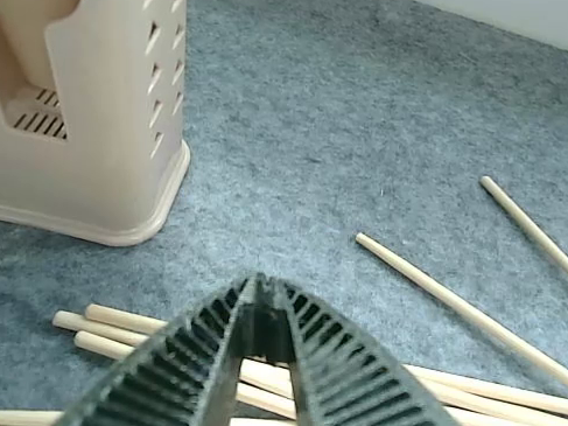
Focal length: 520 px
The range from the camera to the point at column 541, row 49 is 39 cm.
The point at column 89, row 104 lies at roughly 17 cm from the camera.
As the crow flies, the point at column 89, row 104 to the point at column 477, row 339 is 18 cm.
